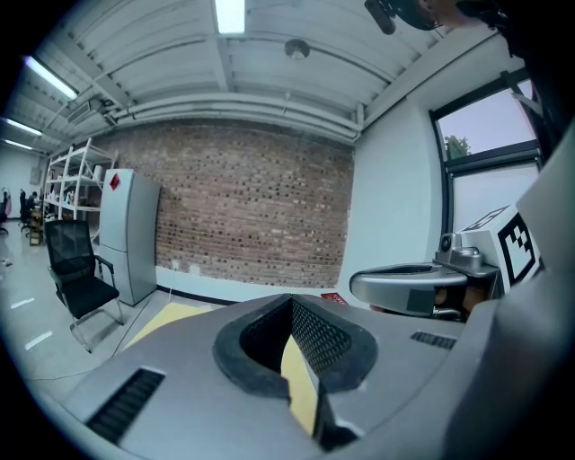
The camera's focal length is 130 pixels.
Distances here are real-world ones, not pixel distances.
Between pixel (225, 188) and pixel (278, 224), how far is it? 0.78 metres.
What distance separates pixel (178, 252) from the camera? 1.44 metres.
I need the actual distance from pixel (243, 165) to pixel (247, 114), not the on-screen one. 0.66 metres.
